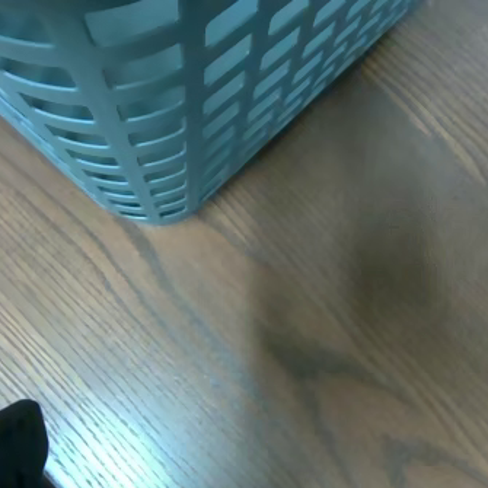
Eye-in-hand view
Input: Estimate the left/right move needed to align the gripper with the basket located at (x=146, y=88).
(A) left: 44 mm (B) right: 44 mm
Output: (A)
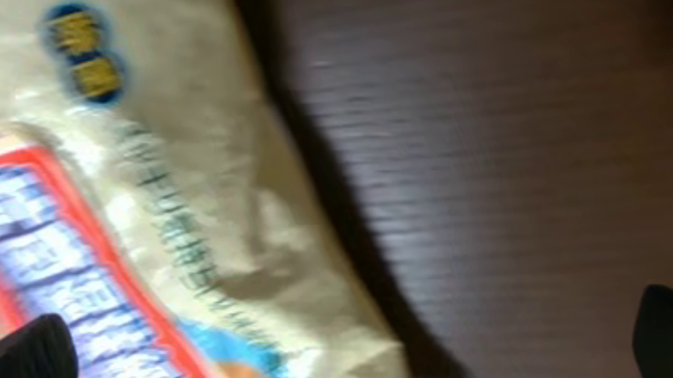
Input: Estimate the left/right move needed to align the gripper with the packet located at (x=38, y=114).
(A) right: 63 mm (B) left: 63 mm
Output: (B)
